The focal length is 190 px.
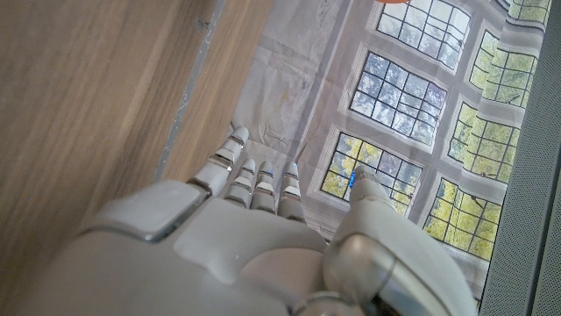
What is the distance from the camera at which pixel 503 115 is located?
62.2 centimetres

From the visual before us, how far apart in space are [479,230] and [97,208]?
0.909 m

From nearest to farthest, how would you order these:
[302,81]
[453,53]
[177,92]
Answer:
1. [177,92]
2. [302,81]
3. [453,53]

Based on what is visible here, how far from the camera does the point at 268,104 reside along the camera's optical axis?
0.530 meters

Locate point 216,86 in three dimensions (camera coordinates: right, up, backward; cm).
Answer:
(-12.0, 12.9, -34.8)

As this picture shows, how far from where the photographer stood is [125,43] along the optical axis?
0.148 meters

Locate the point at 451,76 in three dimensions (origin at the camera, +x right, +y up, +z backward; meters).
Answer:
(0.504, 0.244, -0.585)

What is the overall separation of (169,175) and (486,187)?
874 mm

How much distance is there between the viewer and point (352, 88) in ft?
1.793

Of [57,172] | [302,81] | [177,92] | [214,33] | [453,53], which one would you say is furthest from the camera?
[453,53]

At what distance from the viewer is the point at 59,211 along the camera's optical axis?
139 millimetres

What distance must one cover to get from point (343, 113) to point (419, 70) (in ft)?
0.860

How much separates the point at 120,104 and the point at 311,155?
1.401ft

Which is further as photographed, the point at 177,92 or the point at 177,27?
the point at 177,92

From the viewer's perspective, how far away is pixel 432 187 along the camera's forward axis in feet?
1.872

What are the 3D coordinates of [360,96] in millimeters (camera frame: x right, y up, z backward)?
(216, 178, -548)

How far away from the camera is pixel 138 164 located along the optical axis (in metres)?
0.208

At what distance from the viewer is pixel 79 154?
14.0cm

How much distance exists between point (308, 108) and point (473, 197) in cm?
59.9

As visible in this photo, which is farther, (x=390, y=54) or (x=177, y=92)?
(x=390, y=54)

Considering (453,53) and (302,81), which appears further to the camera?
(453,53)

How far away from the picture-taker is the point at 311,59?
21.35 inches

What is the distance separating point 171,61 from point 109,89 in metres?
0.078
